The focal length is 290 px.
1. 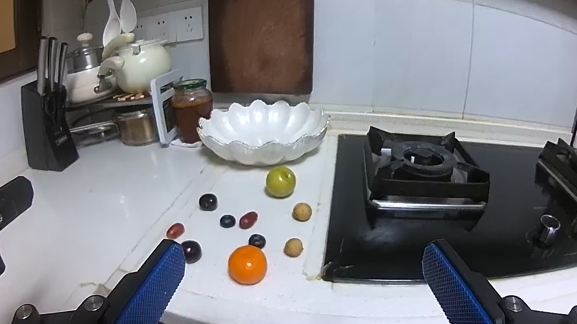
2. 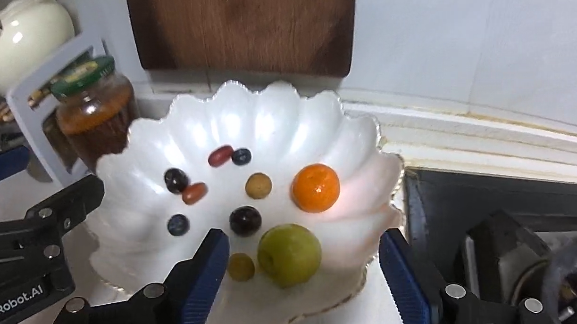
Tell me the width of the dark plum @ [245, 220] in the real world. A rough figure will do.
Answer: Just about 0.03 meters.
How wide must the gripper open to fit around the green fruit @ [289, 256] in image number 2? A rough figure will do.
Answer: Probably around 0.05 meters.
